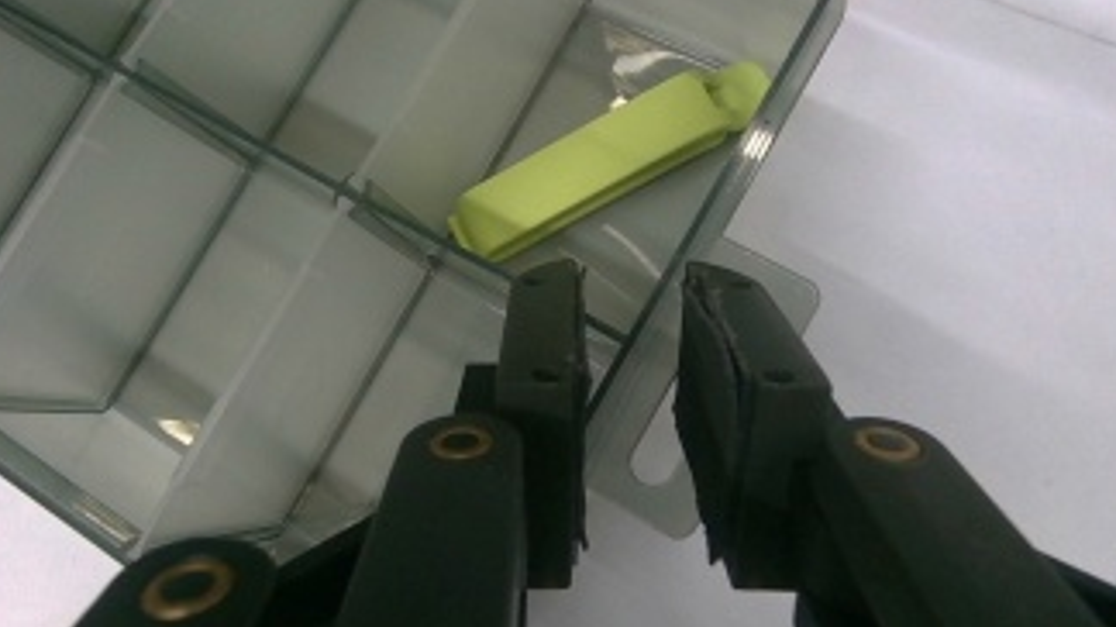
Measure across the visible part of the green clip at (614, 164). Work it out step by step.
Physical span ~ 1.5 cm
Edges: (591, 121), (629, 191)
Span in pixels = sqrt((629 - 591)**2 + (191 - 121)**2) = 80 px
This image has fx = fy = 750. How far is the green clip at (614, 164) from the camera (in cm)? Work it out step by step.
Distance from the camera = focal length * physical span / span in pixels = 750 * 1.5 / 80 = 14.1 cm
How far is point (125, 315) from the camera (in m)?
0.151
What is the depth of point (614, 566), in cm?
13.8
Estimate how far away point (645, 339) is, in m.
0.090
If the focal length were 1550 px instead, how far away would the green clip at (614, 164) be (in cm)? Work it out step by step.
Distance from the camera = focal length * physical span / span in pixels = 1550 * 1.5 / 80 = 29.1 cm
